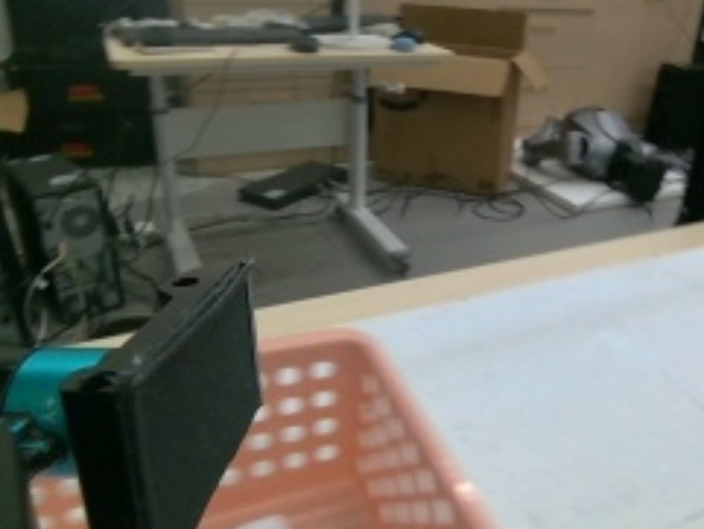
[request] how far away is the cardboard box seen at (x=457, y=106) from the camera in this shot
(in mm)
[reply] It's 2314 mm away.
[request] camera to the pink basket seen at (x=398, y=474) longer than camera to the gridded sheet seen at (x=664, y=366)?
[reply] No
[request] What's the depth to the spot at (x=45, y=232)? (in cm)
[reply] It's roughly 154 cm from the lens.
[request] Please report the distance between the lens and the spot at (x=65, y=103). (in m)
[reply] Roughly 2.50 m from the viewpoint.
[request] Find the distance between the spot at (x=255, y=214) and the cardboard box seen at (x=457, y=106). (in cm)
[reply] Close to 83 cm.
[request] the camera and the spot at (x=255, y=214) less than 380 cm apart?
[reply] Yes
